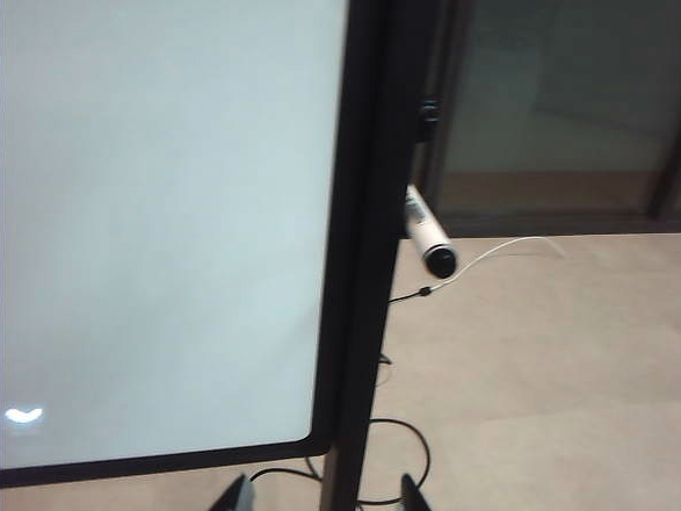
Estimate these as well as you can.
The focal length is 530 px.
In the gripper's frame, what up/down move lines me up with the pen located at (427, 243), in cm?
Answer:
Move 3.7 centimeters down.
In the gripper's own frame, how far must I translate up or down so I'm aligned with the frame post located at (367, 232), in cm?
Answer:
It's 4.2 centimeters down.
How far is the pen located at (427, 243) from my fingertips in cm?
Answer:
Distance is 16.9 centimeters.
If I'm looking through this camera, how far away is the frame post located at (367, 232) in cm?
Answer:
27.4 centimeters or so.
